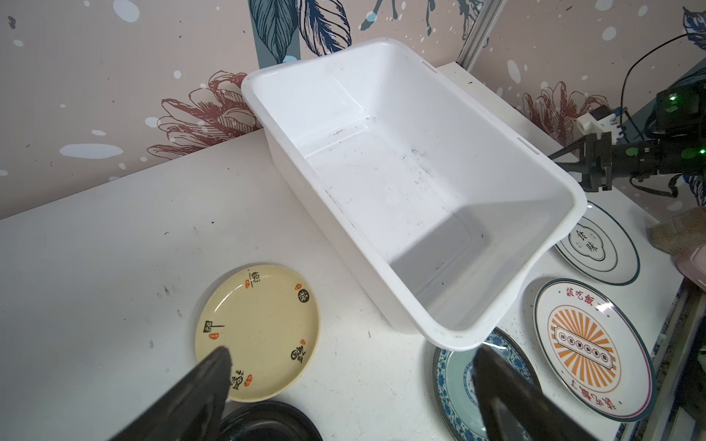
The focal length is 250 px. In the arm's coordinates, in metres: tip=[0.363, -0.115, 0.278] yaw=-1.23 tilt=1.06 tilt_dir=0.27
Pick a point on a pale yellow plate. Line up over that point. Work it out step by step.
Pale yellow plate: pixel (263, 328)
Spot straight below the gripper: (322, 383)
Error right in the image ≈ -0.082 m
Error up in the image ≈ 0.059 m
Image right, in the arm's axes = (cos(yaw), sin(yaw)) = (cos(-1.23), sin(-1.23)) = (0.334, -0.942)
Image up, in the arm's axes = (-sin(yaw), cos(yaw)) = (0.942, 0.334)
Move = error right × image right + error up × image up = -0.082 × (0.334, -0.942) + 0.059 × (0.942, 0.334) = (0.028, 0.097) m
New position = tip + move = (0.363, -0.115) + (0.028, 0.097) = (0.391, -0.018) m
Distance to move = √(0.028² + 0.097²) = 0.101 m
Lined up before moving (within 0.02 m)? 0.101 ≥ 0.02, so no
